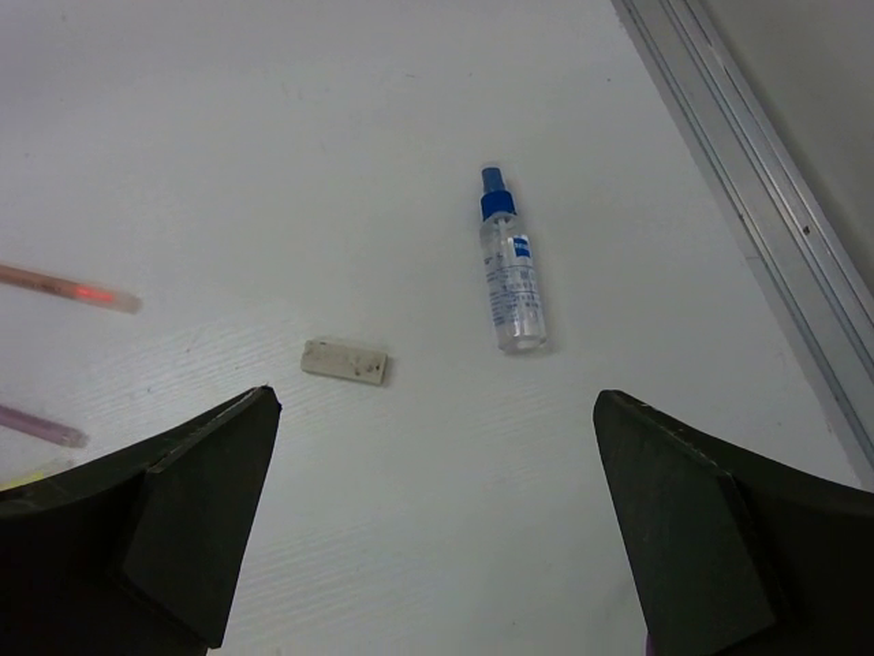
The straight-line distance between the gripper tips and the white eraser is 21.0 cm.
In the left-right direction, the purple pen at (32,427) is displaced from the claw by 26.0 cm to the left.
